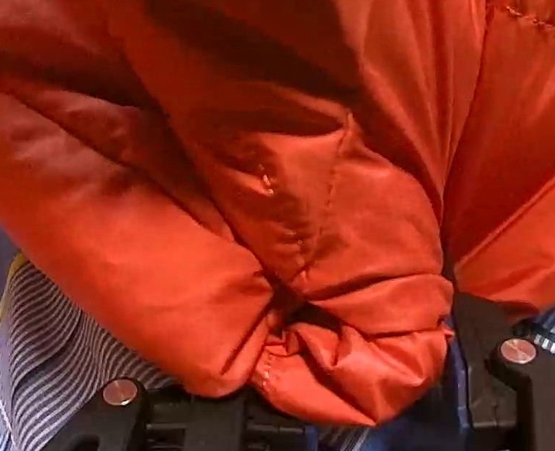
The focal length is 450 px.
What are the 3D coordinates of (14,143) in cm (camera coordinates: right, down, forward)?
(-4.8, -1.2, 7.1)

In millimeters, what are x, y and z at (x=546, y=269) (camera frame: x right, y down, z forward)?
(60, 12, 89)

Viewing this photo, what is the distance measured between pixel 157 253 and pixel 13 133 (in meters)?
0.035

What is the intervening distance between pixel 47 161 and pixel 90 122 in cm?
1.1

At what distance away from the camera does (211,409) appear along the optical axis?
80 mm

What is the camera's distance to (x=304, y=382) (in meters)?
0.079

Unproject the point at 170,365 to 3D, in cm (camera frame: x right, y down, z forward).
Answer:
(-2.1, 2.6, 8.1)

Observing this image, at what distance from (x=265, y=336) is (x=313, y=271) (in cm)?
1.6

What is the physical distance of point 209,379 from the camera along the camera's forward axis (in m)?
0.080

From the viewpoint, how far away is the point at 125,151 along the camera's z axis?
0.256 feet

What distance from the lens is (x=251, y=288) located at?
0.267ft

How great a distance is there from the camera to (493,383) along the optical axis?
7.6cm

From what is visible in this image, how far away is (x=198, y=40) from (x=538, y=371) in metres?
0.086

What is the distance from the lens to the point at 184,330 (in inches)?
3.07

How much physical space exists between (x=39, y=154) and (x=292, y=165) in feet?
0.152

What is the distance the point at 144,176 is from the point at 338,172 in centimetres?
3.5

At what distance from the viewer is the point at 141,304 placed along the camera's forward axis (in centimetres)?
7.7

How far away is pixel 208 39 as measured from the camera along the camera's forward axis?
70 millimetres
